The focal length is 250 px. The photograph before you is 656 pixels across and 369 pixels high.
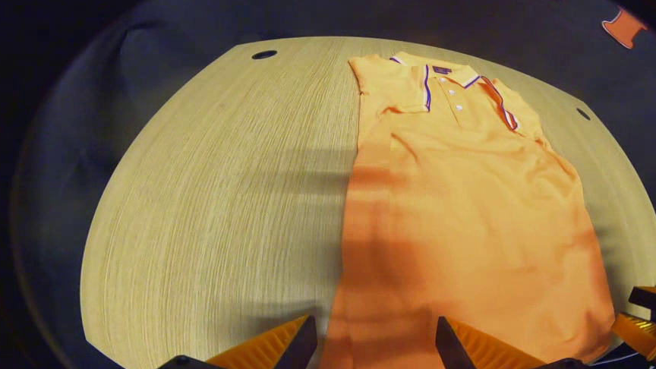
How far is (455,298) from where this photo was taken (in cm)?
15.6

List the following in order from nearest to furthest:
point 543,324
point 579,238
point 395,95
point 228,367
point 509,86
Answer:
point 228,367 < point 543,324 < point 579,238 < point 395,95 < point 509,86

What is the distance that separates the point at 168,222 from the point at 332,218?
0.626ft

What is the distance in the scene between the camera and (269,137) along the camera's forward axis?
29.1 centimetres

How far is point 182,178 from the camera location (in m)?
0.267

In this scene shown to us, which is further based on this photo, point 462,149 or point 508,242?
point 462,149

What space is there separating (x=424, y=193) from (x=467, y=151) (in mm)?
94

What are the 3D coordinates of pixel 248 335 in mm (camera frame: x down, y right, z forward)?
(137, -75, 160)

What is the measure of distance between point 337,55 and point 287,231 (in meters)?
0.421

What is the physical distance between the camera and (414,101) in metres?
0.310

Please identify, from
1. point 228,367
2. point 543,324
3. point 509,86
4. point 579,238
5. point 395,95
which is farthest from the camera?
point 509,86

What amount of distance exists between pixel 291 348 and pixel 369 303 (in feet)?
0.280

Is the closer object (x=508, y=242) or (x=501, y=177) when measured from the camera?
(x=508, y=242)

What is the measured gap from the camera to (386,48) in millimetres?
464

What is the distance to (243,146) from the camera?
286 mm

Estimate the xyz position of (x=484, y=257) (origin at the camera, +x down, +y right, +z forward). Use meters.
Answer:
(0.070, 0.139, 0.174)

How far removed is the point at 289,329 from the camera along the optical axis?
11.9cm

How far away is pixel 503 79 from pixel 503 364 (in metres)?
0.610

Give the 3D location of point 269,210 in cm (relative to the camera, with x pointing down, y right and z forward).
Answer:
(2.7, -5.7, 23.0)

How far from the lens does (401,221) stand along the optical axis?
20.6 centimetres

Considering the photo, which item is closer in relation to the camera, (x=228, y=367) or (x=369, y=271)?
(x=228, y=367)

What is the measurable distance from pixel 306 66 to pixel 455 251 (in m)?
0.423

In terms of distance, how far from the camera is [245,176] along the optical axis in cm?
25.7
